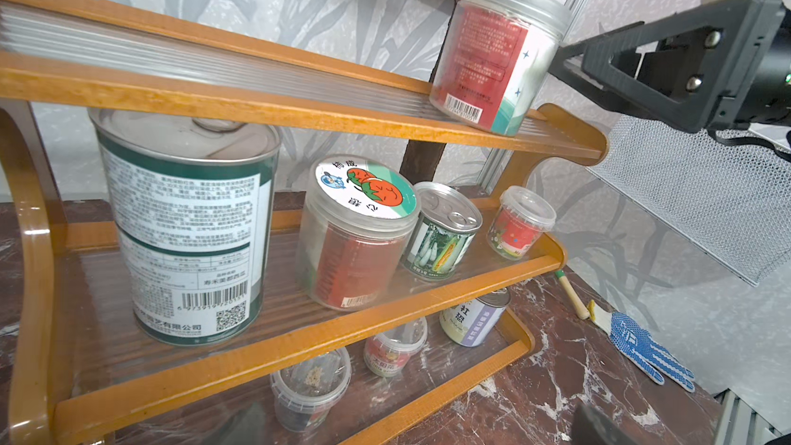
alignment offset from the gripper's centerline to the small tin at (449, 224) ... Right 3.2 centimeters and down 2.7 centimeters.
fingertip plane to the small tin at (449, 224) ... 20.0 centimeters.
